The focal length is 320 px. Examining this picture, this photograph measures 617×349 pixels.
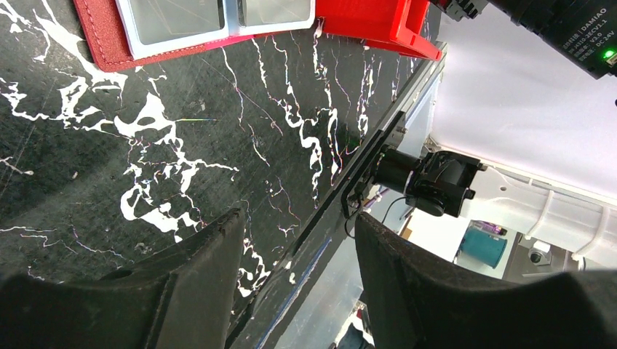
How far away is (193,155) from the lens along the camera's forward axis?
20.5cm

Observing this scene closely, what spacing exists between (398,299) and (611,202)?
32.24 inches

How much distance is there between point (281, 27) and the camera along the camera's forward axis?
197 mm

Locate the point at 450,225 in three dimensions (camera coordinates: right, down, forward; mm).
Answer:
(1172, 382, 2477)

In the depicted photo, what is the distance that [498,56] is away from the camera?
1.833 ft

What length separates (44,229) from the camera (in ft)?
0.483

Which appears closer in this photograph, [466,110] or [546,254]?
[466,110]

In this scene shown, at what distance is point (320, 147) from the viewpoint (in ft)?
1.136

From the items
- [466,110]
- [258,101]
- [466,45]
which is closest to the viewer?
[258,101]

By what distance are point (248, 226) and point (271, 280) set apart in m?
0.112

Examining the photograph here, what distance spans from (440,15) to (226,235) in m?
0.569

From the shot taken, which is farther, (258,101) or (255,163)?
(255,163)

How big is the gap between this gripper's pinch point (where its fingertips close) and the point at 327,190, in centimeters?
26.1

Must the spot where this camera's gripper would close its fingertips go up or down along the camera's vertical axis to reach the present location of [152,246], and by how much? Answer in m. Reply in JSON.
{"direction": "down", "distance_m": 0.027}

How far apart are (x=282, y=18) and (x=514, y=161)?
0.716 m

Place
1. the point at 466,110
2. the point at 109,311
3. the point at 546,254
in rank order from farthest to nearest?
1. the point at 546,254
2. the point at 466,110
3. the point at 109,311

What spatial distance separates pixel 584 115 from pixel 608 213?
0.291 m

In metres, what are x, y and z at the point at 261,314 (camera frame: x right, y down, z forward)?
(-0.050, 0.167, 0.382)

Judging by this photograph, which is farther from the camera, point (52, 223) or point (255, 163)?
point (255, 163)

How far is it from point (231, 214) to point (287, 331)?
40.8 centimetres

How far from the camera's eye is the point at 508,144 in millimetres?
685

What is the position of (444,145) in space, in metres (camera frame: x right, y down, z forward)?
(0.360, -0.082, 0.792)

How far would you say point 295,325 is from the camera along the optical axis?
49.6 cm

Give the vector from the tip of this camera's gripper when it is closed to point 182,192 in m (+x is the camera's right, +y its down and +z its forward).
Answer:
(-0.078, -0.008, 0.059)

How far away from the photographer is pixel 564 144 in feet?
2.007

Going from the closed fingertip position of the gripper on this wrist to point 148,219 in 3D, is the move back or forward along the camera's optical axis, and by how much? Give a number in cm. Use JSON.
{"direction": "forward", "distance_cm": 4.5}

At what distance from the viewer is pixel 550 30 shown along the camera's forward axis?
20.9 cm
